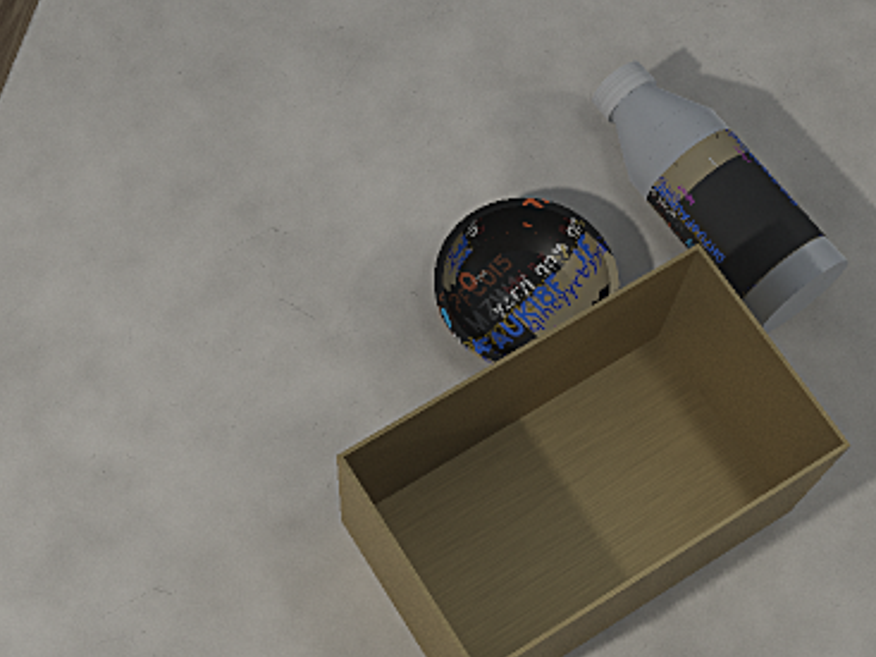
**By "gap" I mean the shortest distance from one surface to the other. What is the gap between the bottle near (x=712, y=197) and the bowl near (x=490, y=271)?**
approx. 3.1 centimetres

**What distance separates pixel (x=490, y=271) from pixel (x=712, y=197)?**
approx. 11.2 centimetres

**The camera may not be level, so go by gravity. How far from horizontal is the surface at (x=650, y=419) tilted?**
approx. 0°

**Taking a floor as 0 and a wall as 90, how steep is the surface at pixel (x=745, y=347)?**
approx. 90°

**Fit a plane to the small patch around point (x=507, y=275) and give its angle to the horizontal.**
approx. 0°

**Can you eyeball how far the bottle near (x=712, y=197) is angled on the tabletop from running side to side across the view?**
approx. 54°

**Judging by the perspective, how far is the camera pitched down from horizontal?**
approx. 68°

